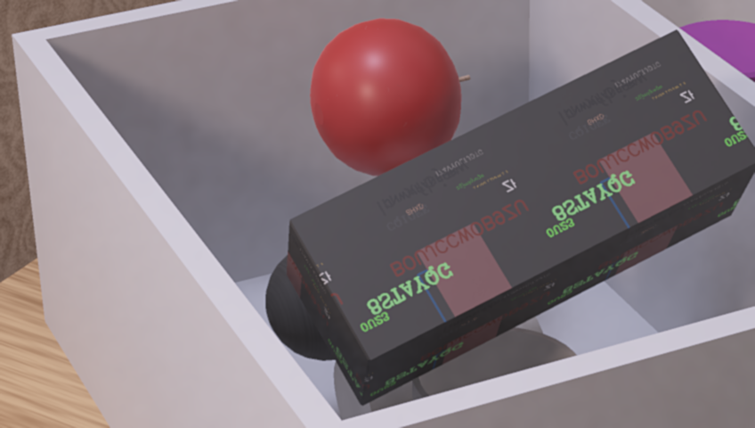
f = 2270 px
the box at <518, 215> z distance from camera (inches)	38.0
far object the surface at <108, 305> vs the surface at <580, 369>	surface at <108, 305>
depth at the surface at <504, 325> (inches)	39.6
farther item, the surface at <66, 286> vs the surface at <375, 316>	surface at <66, 286>
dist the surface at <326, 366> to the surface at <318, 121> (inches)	5.4
